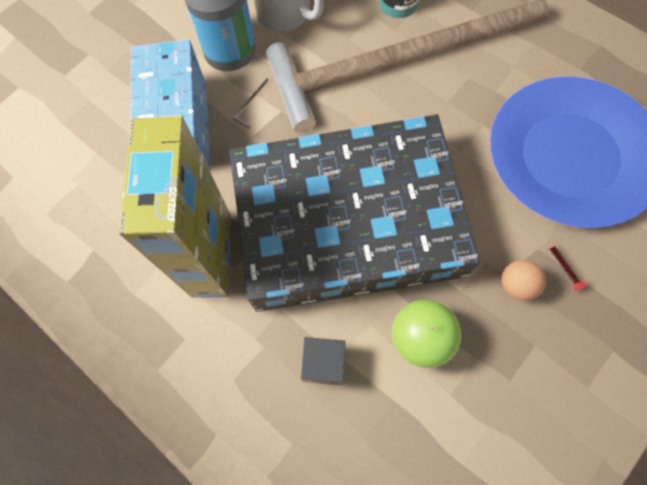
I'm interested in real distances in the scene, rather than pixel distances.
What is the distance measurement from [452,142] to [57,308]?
1.537ft

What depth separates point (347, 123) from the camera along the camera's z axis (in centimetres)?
60.8

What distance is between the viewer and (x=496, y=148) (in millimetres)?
576

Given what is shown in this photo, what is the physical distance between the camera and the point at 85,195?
1.915ft

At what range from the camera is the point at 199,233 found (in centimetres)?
42.5

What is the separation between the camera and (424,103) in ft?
2.019

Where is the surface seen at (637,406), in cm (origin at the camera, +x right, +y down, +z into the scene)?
(29.3, 15.3, 50.6)

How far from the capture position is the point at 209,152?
596 mm

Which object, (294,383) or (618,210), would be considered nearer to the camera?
(294,383)

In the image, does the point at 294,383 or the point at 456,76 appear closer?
the point at 294,383

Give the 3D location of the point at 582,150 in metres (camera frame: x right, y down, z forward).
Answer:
(0.283, -0.101, 0.588)

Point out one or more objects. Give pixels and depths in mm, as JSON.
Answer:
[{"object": "box", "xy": [349, 214], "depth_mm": 512}, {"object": "plate", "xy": [579, 151], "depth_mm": 588}, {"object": "hammer", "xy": [387, 57], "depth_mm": 609}, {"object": "bolt", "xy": [568, 269], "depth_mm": 540}]

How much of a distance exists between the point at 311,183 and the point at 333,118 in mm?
125

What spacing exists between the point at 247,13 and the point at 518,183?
0.350 m

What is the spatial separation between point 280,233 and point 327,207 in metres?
0.053

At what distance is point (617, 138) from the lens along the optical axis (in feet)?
1.938

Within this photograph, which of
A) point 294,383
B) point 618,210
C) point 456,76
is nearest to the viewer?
point 294,383

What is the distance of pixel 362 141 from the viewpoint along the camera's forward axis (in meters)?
0.537
